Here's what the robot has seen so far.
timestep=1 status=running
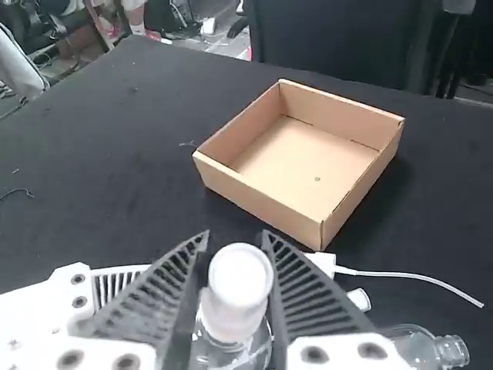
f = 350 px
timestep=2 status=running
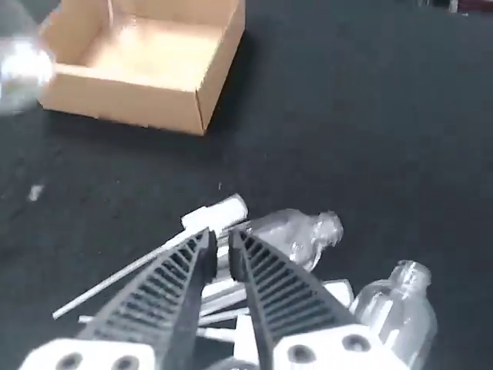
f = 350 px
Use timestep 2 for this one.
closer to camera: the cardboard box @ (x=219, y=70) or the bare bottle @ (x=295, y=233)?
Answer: The bare bottle.
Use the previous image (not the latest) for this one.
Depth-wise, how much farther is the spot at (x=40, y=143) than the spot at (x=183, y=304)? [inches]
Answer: 14.8 inches.
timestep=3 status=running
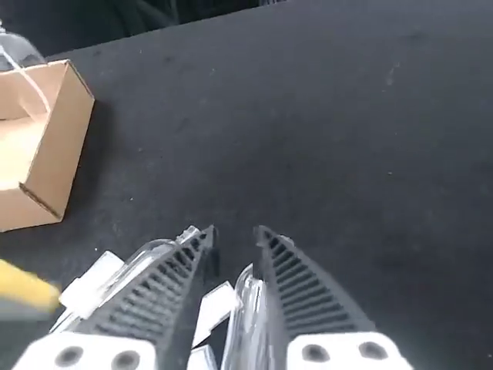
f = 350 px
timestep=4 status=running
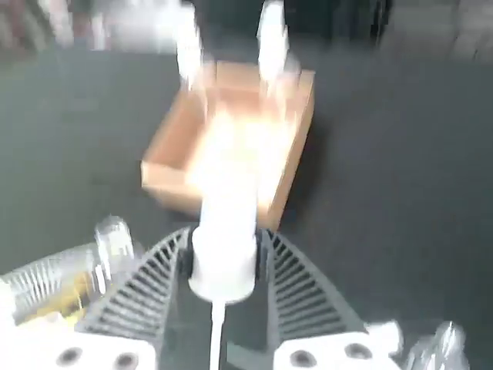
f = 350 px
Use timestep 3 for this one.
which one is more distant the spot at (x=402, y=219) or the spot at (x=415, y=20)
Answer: The spot at (x=415, y=20).
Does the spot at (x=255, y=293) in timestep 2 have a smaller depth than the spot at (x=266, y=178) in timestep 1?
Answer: Yes.
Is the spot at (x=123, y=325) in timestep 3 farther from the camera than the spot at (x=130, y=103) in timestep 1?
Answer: No.
